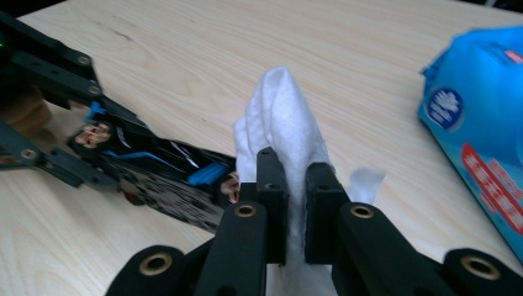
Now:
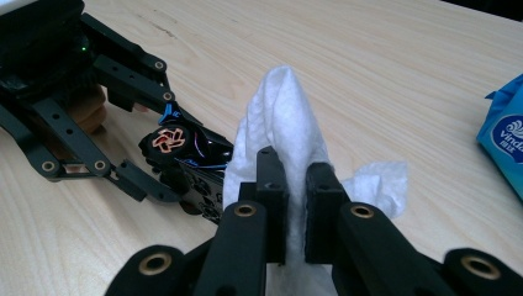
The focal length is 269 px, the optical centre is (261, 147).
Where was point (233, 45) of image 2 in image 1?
[191, 44]
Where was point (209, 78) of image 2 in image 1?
[166, 78]
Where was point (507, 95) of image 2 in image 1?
[435, 70]
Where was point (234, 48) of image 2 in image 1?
[192, 47]
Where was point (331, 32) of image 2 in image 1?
[286, 25]
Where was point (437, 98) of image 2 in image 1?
[383, 79]
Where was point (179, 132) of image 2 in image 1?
moved
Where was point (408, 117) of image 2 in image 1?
[356, 99]
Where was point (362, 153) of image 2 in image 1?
hidden
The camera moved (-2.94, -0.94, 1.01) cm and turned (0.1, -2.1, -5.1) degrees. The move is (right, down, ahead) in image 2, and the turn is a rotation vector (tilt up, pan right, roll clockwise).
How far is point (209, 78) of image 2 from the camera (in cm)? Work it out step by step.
In image 1: (166, 78)
Lens distortion: small
With the camera's turn undone = (166, 78) rotated by (-0.1, 2.1, 5.1) degrees = (183, 72)
Disparity in x = 183 − 209 = -26 px
Pixels from centre = 183 − 261 = -78 px
Depth = (focal length × move right − pixels from centre × move ahead) ÷ disparity = (269 × (-2.94) − (-78) × 1.01) ÷ (-26) = (-790.86 − (-78.78)) ÷ (-26) = -712.08 ÷ (-26) = 27.4 cm
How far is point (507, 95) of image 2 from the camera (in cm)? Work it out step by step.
In image 1: (435, 70)
Lens distortion: small
With the camera's turn undone = (435, 70) rotated by (-0.1, 2.1, 5.1) degrees = (456, 85)
Disparity in x = 456 − 507 = -51 px
Pixels from centre = 456 − 261 = 195 px
Depth = (focal length × move right − pixels from centre × move ahead) ÷ disparity = (269 × (-2.94) − 195 × 1.01) ÷ (-51) = (-790.86 − 196.95) ÷ (-51) = -987.81 ÷ (-51) = 19.4 cm
